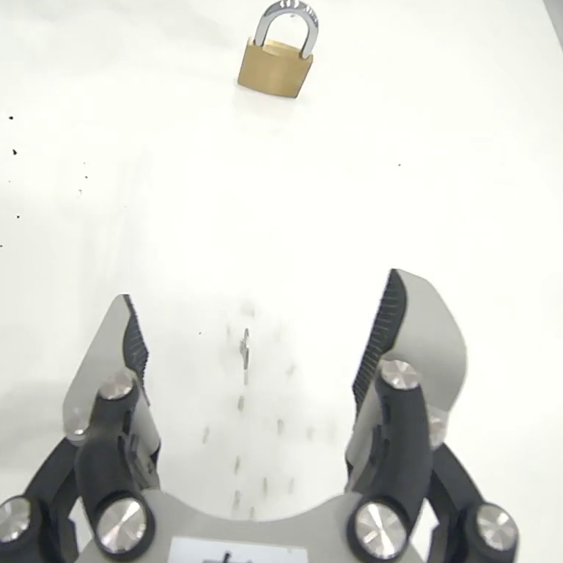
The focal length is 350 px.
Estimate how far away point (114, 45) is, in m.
0.225
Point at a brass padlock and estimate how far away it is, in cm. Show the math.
Location: (273, 69)
Endpoints: (252, 37), (312, 56)
Span in the image = sqrt((312 - 252)**2 + (56 - 37)**2) = 63 px
Actual span ~ 4.1 cm
Depth = focal length * actual span / span in the image = 350 * 4.1 / 63 = 22.8 cm
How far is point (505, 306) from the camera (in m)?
0.232
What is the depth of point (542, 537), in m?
0.191
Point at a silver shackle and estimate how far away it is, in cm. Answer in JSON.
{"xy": [285, 7], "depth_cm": 20.3}
